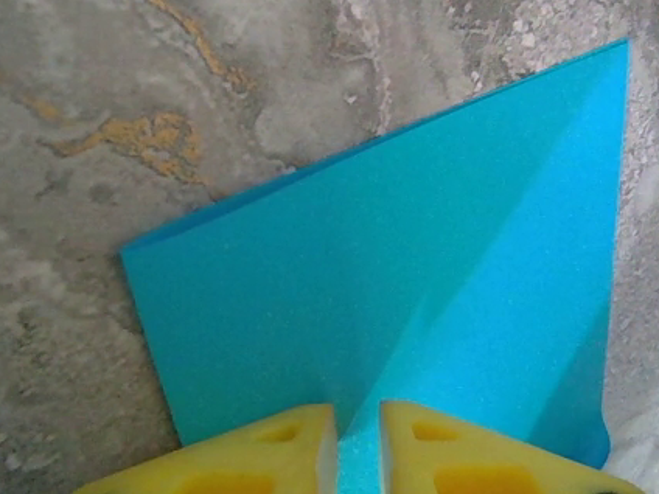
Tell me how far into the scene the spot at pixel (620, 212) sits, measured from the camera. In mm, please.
approximately 129 mm

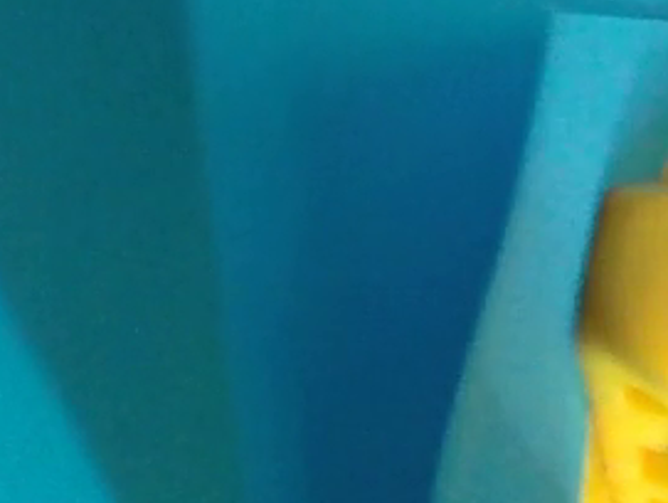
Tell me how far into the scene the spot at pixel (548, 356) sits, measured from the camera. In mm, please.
approximately 89 mm

